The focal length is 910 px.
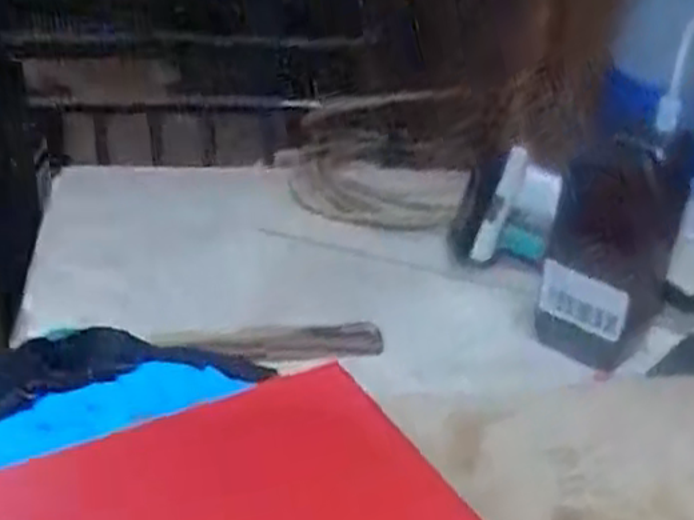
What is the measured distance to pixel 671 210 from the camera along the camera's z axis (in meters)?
0.493

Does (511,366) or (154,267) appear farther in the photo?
(154,267)

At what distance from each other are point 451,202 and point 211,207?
18.7 centimetres

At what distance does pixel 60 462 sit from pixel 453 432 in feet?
0.580

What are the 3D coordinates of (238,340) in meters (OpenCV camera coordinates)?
(-0.059, 0.044, 0.501)

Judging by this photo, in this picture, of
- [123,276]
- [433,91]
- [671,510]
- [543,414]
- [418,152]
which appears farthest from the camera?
[418,152]

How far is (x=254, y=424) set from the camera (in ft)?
1.311

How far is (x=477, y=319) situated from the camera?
1.752ft

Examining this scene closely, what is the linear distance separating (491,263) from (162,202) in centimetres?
20.7

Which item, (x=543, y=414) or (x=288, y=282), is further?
(x=288, y=282)

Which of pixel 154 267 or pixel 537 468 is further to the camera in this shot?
pixel 154 267

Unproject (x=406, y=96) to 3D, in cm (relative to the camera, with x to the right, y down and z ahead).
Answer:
(4.7, -12.9, 71.5)

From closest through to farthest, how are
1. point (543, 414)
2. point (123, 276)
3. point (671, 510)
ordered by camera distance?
point (671, 510) < point (543, 414) < point (123, 276)

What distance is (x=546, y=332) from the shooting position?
19.94 inches

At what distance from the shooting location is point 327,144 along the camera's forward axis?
0.792 m

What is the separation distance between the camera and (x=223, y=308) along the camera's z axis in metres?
0.581

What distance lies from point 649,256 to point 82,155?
39.0cm

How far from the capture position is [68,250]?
54.9cm

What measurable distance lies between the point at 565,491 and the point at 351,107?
1.280ft

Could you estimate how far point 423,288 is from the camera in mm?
568

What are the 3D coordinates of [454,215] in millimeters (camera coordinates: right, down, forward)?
(75, -31, 632)

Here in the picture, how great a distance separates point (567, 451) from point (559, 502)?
3.5 centimetres

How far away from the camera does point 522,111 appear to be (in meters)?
0.836
